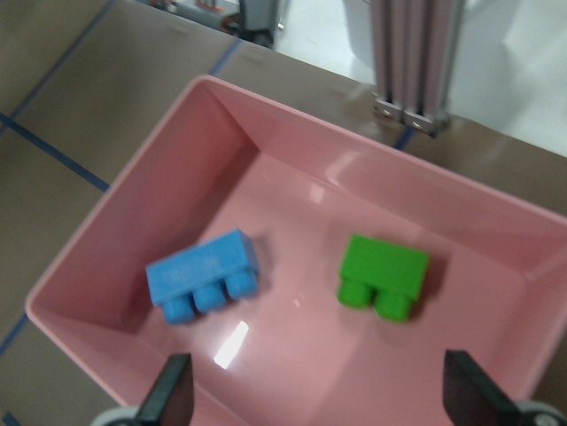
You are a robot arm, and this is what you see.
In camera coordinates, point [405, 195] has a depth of 33 centimetres.
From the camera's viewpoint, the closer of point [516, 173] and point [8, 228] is point [516, 173].
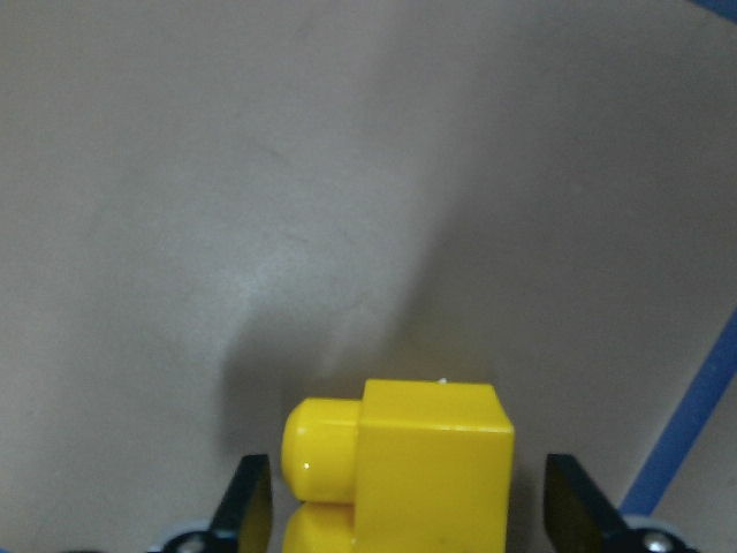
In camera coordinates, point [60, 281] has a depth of 16 centimetres.
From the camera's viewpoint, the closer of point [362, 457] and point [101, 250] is point [362, 457].
